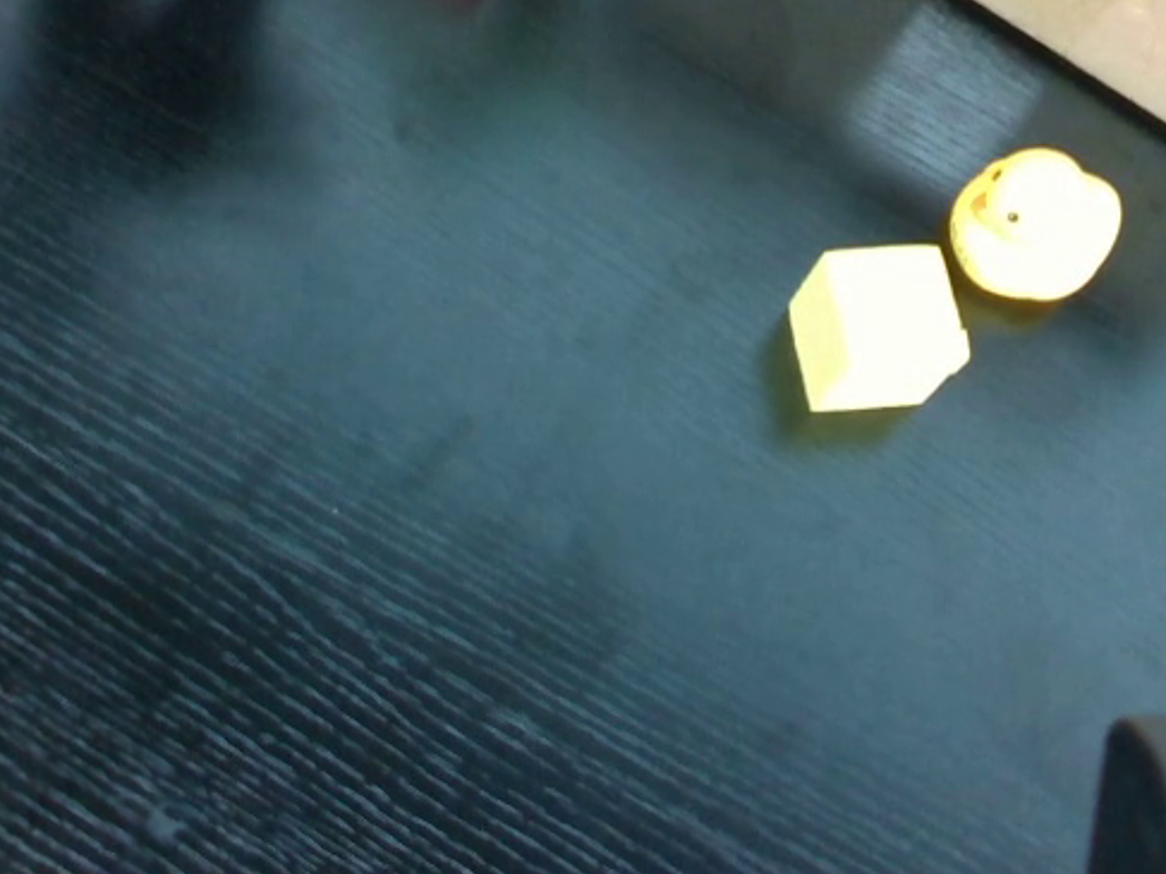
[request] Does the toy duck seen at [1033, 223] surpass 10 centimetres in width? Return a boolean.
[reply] False
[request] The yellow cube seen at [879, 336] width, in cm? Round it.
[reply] 5 centimetres
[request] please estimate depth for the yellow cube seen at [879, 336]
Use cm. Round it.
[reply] 40 centimetres
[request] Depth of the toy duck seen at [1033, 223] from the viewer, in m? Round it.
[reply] 0.44 metres
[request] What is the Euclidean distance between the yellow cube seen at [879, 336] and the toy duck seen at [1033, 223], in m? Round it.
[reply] 0.07 metres
